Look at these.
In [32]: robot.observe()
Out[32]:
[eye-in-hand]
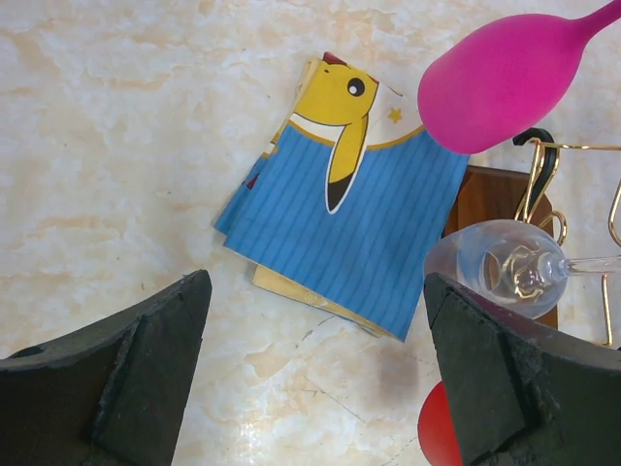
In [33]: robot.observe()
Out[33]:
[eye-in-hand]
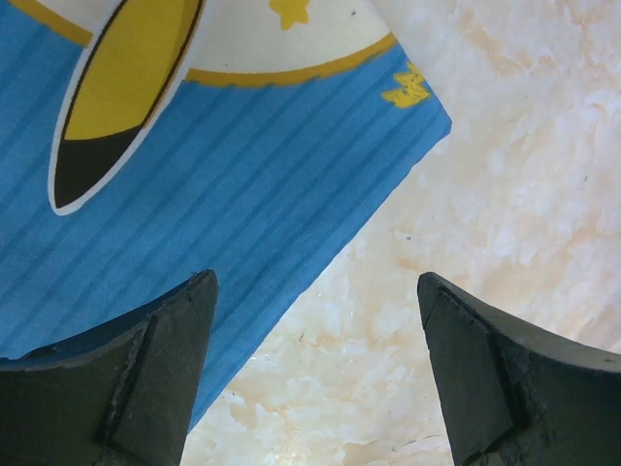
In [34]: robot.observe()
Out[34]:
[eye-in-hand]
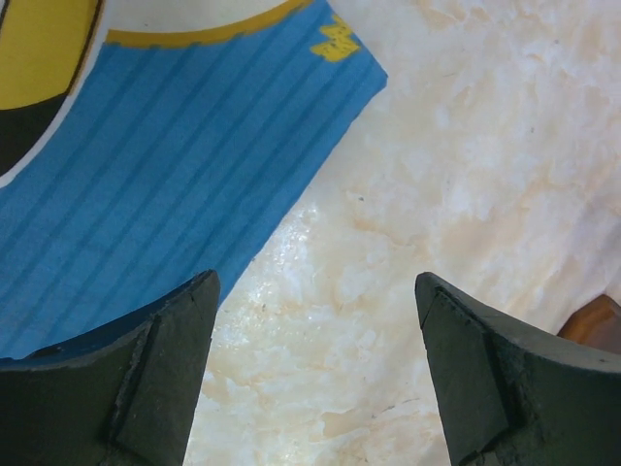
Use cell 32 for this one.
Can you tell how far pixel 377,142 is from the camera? The distance between the camera and pixel 377,142 comes out to 0.393 m.
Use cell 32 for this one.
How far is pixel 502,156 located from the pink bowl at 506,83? The distance separating pixel 502,156 and the pink bowl at 506,83 is roughly 0.239 m.
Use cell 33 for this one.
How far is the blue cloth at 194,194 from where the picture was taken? Looking through the camera, the blue cloth at 194,194 is about 0.170 m away.
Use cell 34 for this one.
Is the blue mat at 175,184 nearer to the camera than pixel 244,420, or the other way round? Pixel 244,420 and the blue mat at 175,184 differ in depth, and the closer of them is the blue mat at 175,184.
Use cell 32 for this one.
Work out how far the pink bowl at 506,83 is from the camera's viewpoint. The distance between the camera and the pink bowl at 506,83 comes out to 0.232 m.
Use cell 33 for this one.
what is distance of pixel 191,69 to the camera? Measured from the camera, pixel 191,69 is 0.149 m away.
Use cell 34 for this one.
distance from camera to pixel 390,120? Pixel 390,120 lies at roughly 0.228 m from the camera.
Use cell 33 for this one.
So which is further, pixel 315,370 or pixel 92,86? Between pixel 315,370 and pixel 92,86, the greater distance from the camera belongs to pixel 315,370.
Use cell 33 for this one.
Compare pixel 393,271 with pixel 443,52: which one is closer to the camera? From the camera's viewpoint, the closer of pixel 393,271 and pixel 443,52 is pixel 443,52.
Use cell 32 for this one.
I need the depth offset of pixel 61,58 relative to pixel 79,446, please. The front-to-back separation from pixel 79,446 back to pixel 61,58 is 0.291 m.
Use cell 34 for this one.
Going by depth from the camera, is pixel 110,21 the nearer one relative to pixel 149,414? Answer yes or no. No
